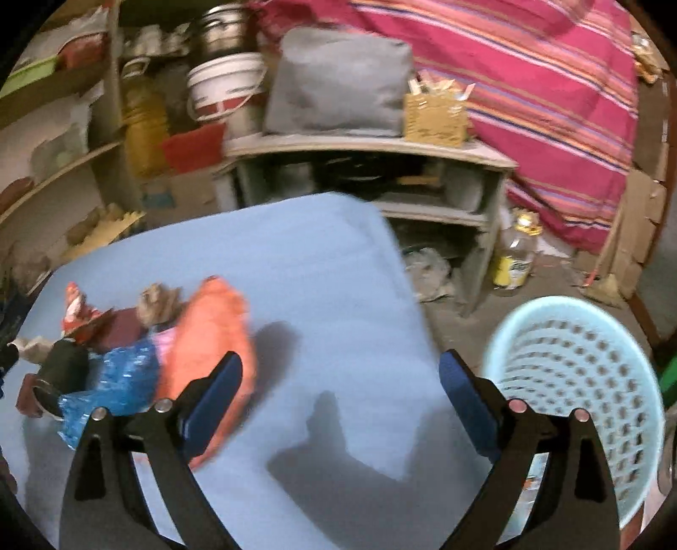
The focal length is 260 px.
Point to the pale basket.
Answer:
(584, 372)

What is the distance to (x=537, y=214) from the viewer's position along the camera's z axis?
35.61 inches

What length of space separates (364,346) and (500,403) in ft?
0.450

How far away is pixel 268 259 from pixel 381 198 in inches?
21.82

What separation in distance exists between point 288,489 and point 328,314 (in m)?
0.148

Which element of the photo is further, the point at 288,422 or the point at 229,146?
the point at 229,146

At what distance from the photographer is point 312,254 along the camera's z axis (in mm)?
303

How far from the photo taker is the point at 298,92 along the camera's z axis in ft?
2.049

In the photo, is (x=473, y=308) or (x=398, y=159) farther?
(x=473, y=308)

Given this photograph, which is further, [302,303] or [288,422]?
[302,303]

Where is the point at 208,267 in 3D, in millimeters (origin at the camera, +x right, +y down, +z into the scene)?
(-162, -12, 293)

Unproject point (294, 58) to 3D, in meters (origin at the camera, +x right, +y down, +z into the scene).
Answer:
(-0.129, -0.625, 0.539)

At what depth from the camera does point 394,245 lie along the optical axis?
0.368 metres

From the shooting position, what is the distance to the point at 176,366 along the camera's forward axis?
0.137 meters

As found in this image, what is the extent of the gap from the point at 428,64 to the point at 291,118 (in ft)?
1.697

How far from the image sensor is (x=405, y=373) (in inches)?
6.95

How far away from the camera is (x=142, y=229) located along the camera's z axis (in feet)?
2.152

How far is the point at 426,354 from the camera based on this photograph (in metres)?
0.189
